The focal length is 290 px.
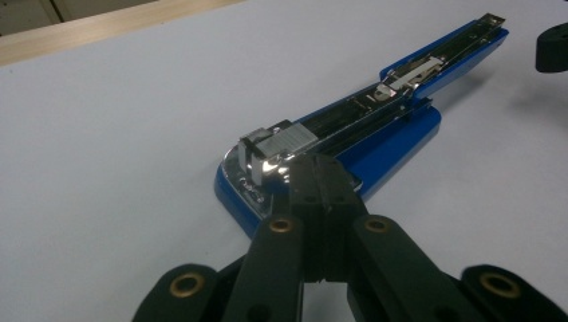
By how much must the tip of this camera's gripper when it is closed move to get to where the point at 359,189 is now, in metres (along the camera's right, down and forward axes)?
(0.023, 0.005, 0.013)

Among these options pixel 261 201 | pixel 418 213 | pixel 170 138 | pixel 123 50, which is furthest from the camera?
pixel 123 50

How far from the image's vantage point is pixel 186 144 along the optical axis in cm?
15.9

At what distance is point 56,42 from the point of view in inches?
10.18

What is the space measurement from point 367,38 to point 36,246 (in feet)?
0.859

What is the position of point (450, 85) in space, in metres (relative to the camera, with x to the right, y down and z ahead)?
(0.122, -0.056, 0.213)

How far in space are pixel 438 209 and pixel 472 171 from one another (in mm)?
38

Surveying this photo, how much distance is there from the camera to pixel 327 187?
8.4cm

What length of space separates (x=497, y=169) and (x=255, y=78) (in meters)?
0.158

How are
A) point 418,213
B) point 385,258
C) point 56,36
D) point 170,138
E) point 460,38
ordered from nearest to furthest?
point 385,258 < point 418,213 < point 170,138 < point 460,38 < point 56,36

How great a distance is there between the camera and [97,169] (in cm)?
14.4

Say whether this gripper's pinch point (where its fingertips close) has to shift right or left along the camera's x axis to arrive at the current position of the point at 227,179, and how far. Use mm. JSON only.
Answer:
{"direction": "left", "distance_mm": 35}

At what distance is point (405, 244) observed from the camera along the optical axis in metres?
0.064

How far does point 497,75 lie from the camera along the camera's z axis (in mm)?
225

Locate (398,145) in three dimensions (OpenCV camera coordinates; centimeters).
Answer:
(6.0, -0.8, 15.4)

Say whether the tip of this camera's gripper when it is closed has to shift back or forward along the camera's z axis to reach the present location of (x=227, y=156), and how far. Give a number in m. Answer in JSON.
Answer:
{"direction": "forward", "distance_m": 0.019}

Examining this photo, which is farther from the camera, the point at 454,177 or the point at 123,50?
the point at 123,50

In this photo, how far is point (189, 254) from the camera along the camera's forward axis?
0.392ft

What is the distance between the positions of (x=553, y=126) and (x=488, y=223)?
4.22 inches

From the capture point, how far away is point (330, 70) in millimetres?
216

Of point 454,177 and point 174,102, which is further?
point 174,102

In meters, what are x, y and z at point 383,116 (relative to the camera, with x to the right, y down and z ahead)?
(0.050, -0.023, 0.146)

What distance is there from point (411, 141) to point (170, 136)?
133mm

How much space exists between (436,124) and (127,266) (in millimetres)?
172

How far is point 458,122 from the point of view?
18.5 centimetres

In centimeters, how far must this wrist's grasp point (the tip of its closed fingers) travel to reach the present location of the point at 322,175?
2.4

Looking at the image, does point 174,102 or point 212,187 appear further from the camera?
point 174,102
